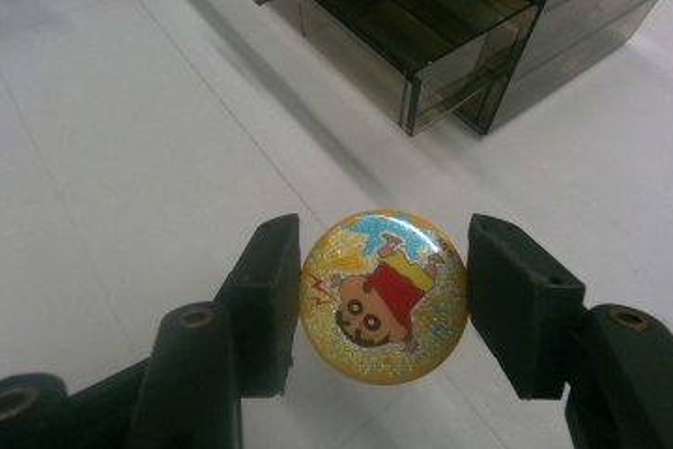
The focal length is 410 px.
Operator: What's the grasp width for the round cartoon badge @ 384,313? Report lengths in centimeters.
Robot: ~3.5 cm.
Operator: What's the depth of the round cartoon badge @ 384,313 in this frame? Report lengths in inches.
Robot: ~3.3 in.
